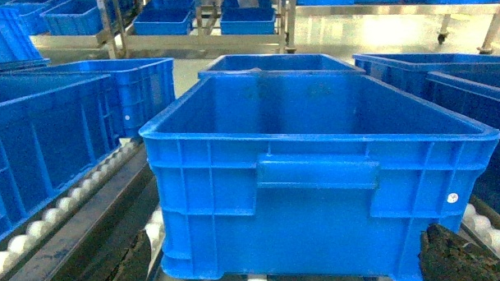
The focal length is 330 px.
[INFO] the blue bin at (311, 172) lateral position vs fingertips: right: 4.4cm
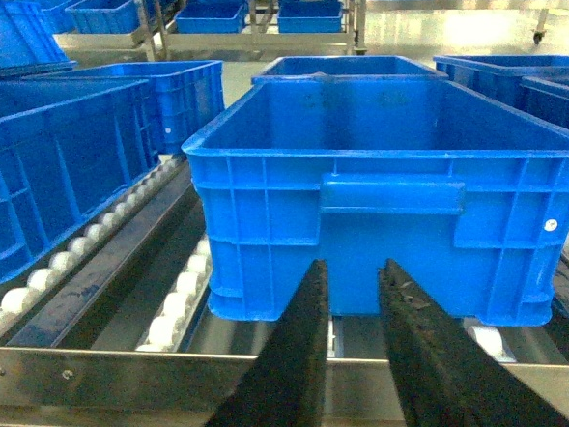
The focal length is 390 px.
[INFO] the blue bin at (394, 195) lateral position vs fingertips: right: 5.1cm
